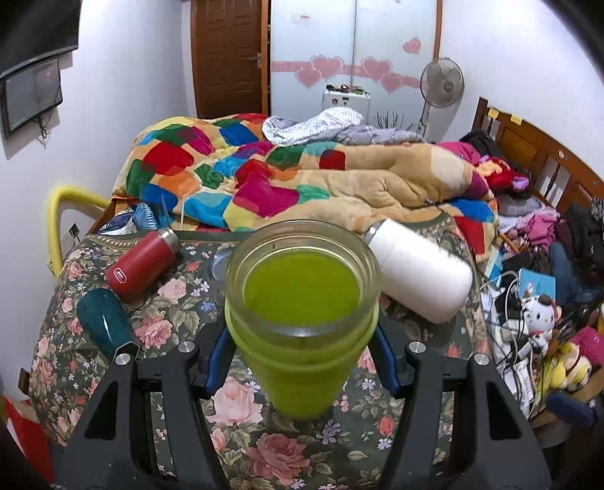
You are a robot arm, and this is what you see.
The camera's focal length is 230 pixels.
Q: How far does the spot at (401, 277) lie from the point of view of this shot (meters)? Leave out the unit.
A: 0.238
Q: From the camera's point of view, is the quilt-covered bed at (302, 181) more than 0.9 meters away? Reply YES or NO.
A: NO.
Q: I'd like the distance from the camera to the white bottle. (Unit: meters) Leave out the unit.
A: 0.225
Q: depth from camera for the spot at (234, 121)
(Unit: meters) Leave out the unit.
A: 0.893
